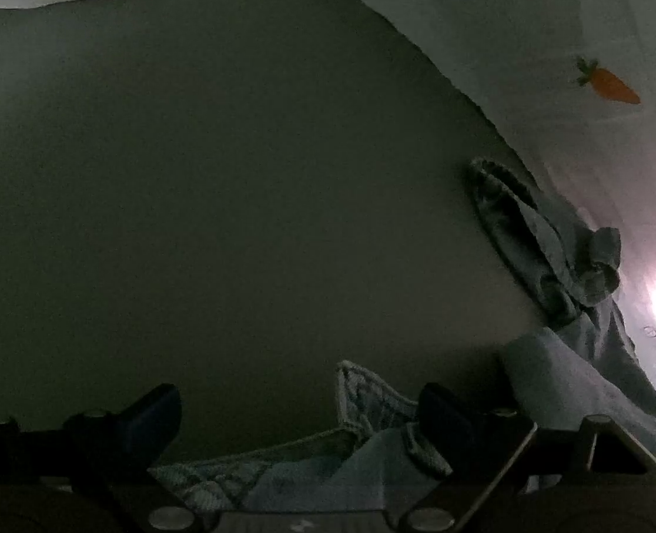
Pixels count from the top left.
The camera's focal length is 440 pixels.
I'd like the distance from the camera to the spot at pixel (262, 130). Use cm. Roughly 24.6cm
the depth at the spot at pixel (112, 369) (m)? Roughly 0.156m
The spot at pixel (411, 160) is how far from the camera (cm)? Roughly 33.4cm
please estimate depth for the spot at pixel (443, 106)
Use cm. Roughly 40.6cm
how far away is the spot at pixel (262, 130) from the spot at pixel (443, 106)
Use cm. Roughly 23.7cm
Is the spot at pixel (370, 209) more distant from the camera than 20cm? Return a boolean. True
